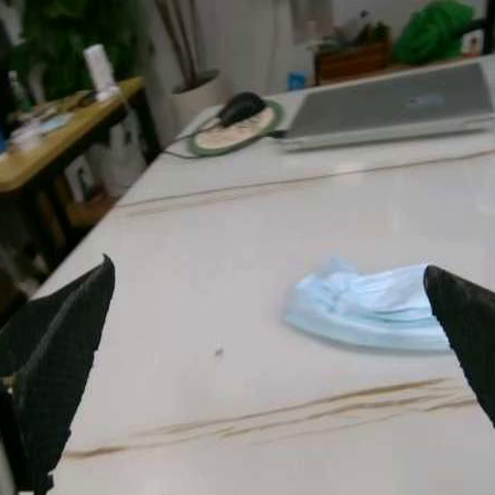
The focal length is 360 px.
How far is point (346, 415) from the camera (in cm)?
28.0
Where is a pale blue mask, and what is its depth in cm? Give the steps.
Pixel: (374, 307)
Opposite edges: (366, 347), (369, 273)
Apparent size = sqrt((369 - 366)**2 + (347 - 273)**2) = 74 px
Physical size ~ 6.8 cm
Depth = focal length * physical size / apparent size = 360 * 6.8 / 74 = 33.1 cm
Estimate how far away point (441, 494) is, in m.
0.227
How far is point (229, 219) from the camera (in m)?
0.527
